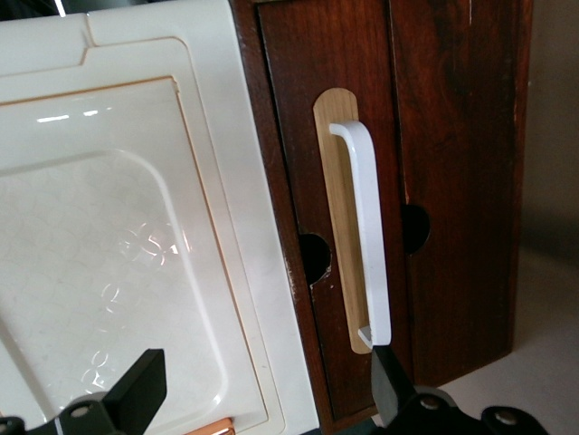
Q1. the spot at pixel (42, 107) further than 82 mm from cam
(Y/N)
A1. Y

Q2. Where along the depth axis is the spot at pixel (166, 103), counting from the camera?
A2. The camera is 195 mm from the spot at pixel (166, 103).

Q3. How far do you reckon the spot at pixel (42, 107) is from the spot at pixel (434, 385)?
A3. The distance is about 375 mm.

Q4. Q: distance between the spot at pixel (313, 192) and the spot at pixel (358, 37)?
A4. About 100 mm apart.

